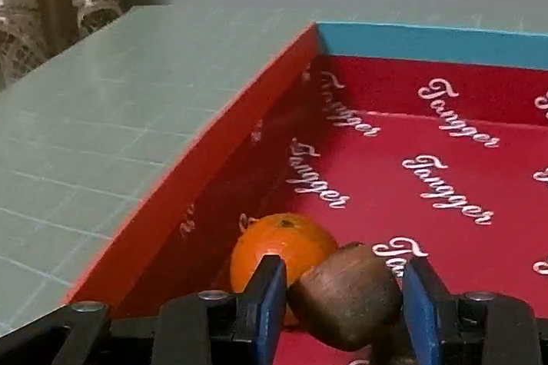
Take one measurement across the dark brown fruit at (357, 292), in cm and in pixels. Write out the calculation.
Actual size ≈ 2.7 cm
Opposite edges: (307, 329), (389, 270)
Size in pixels = sqrt((389 - 307)^2 + (329 - 270)^2) = 101 px
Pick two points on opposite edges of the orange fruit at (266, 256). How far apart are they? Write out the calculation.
Actual size ≈ 3.8 cm
Opposite edges: (230, 283), (314, 222)
Size in pixels = sqrt((314 - 230)^2 + (283 - 222)^2) = 104 px
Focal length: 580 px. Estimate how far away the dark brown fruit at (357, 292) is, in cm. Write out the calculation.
Depth = focal length * actual size / size in pixels = 580 * 2.7 / 101 = 15.5 cm
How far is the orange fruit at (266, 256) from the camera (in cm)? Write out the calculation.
Depth = focal length * actual size / size in pixels = 580 * 3.8 / 104 = 21.2 cm
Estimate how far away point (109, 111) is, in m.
0.388
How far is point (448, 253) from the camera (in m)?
0.241
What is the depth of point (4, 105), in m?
0.411
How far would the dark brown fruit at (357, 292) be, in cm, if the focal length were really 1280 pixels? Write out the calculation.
Depth = focal length * actual size / size in pixels = 1280 * 2.7 / 101 = 34.2 cm
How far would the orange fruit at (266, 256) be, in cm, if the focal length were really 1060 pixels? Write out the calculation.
Depth = focal length * actual size / size in pixels = 1060 * 3.8 / 104 = 38.7 cm
